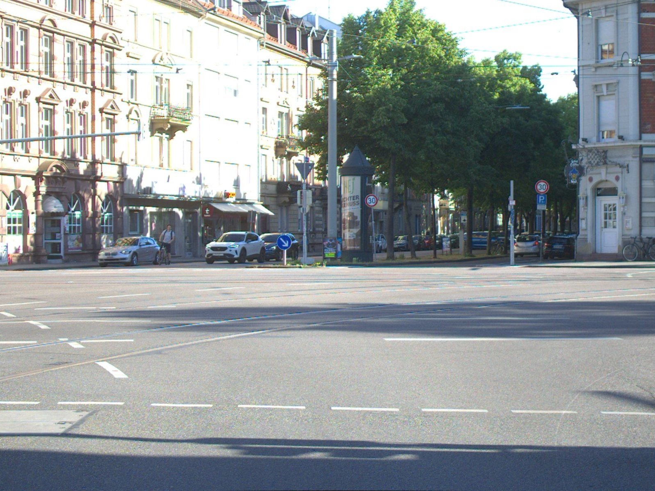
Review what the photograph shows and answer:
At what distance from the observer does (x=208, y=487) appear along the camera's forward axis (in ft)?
25.7

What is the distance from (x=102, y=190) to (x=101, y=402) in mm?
62952

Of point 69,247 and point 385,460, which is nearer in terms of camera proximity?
point 385,460

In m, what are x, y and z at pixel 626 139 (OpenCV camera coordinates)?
(12.44, -4.39, 58.39)

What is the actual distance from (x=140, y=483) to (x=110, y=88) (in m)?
67.2

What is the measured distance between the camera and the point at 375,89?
67.3 metres

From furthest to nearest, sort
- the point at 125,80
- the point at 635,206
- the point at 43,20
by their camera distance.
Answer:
the point at 125,80, the point at 43,20, the point at 635,206

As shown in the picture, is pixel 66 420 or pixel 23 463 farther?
pixel 66 420

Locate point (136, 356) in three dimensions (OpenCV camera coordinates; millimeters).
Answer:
(-1999, 1160, 14677)

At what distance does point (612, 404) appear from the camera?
11.6 metres

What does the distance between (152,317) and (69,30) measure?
2028 inches

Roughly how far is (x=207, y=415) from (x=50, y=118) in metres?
59.3

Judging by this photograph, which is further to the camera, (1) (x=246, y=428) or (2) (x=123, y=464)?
(1) (x=246, y=428)

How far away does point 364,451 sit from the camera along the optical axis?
904 centimetres

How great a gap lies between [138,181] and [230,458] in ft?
226

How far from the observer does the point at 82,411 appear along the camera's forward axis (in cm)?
1056

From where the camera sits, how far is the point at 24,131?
65829 millimetres

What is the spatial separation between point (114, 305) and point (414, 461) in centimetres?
1535

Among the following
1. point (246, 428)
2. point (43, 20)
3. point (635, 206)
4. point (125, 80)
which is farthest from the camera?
point (125, 80)

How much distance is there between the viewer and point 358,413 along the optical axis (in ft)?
35.2

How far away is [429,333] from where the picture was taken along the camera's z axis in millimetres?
18031

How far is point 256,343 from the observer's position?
1636cm

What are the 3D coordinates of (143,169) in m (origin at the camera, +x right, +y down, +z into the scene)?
(-10.16, -4.19, 77.42)
